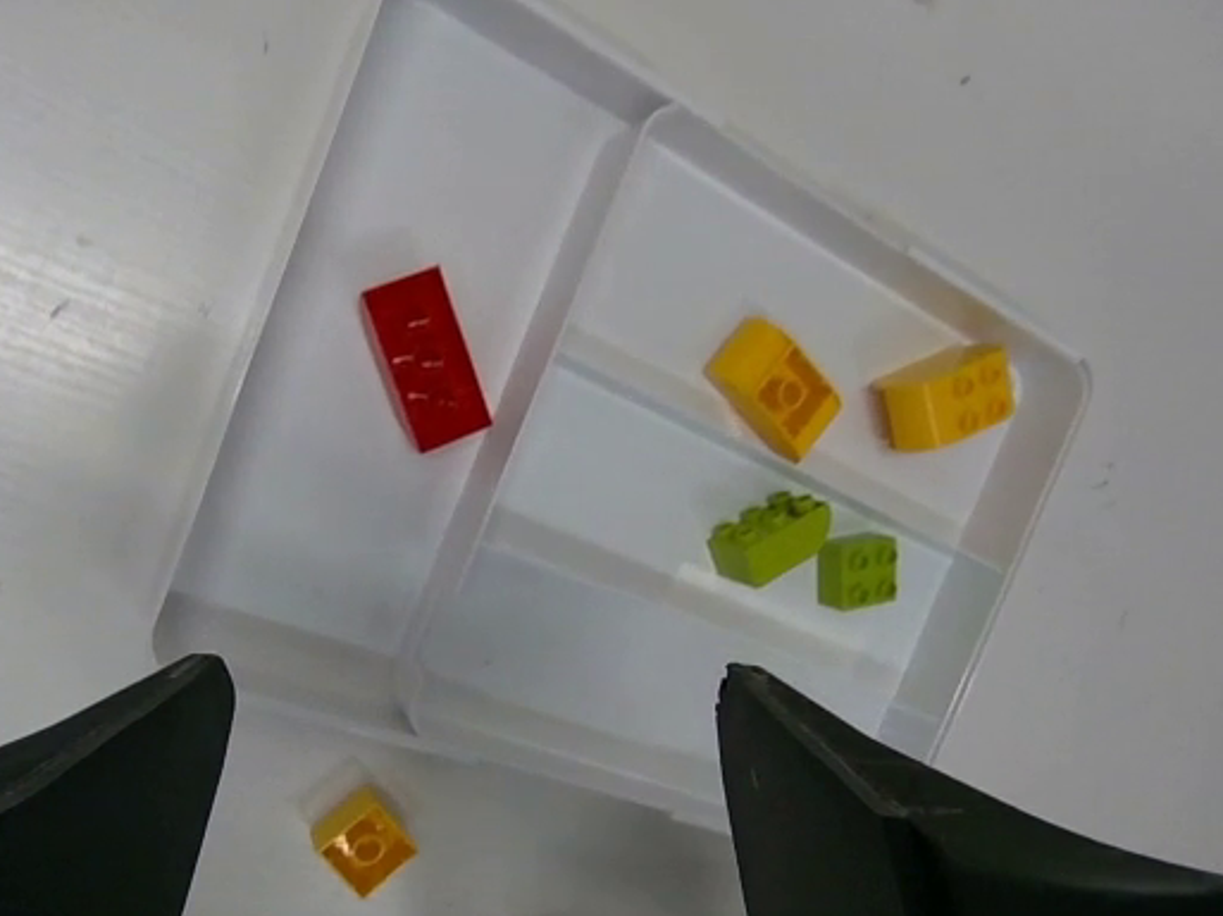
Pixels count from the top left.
**Question:** If a person described the small yellow plastic brick at 768,378 as being to the left of the red lego at 408,311 here, did they get it right?
**Answer:** no

**Question:** If the small yellow plastic brick at 768,378 were nudged slightly to the left in the image, would the gap between it and the red lego at 408,311 in the photo shrink?
**Answer:** yes

